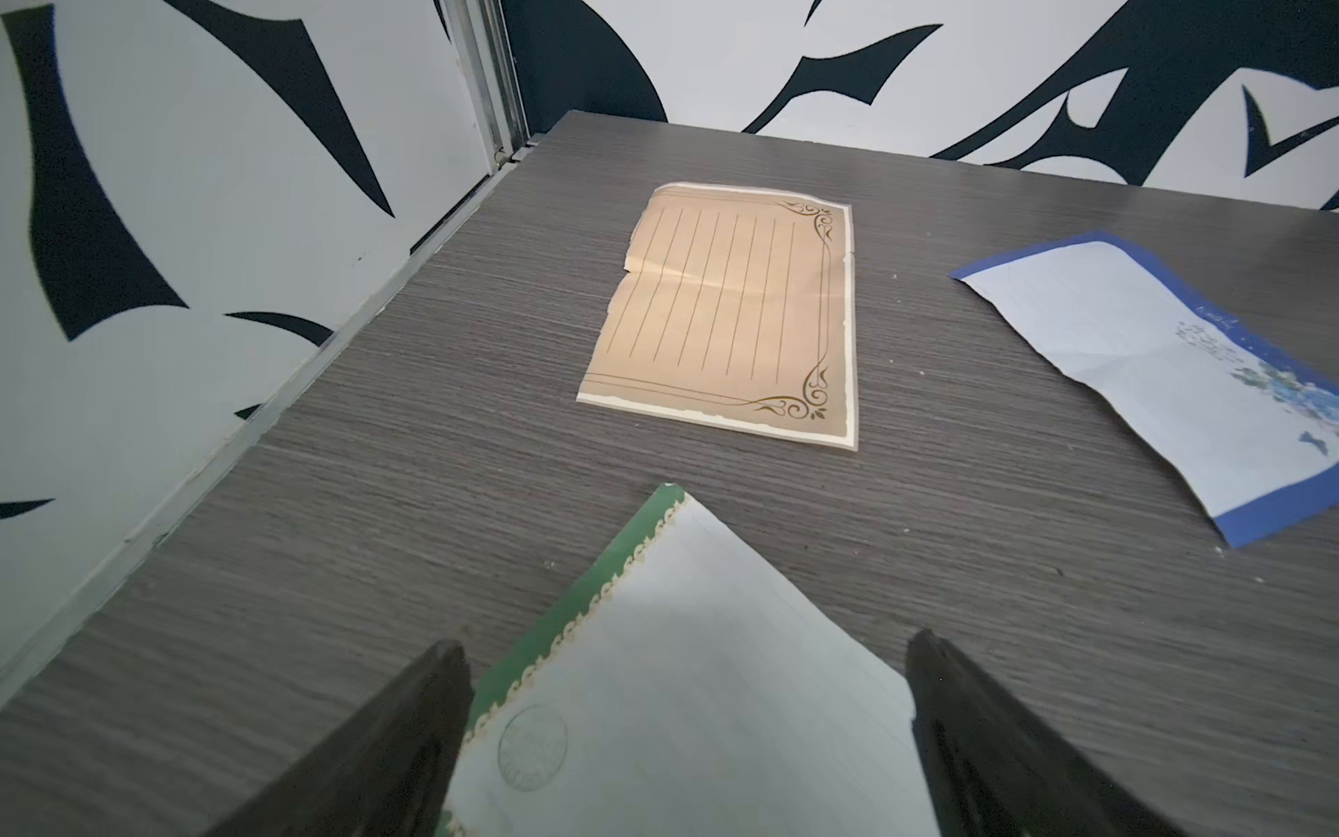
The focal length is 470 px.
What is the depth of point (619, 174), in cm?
35.0
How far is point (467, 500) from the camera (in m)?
0.180
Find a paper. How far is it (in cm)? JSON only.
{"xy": [727, 335], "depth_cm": 23.7}
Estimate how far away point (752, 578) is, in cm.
16.1
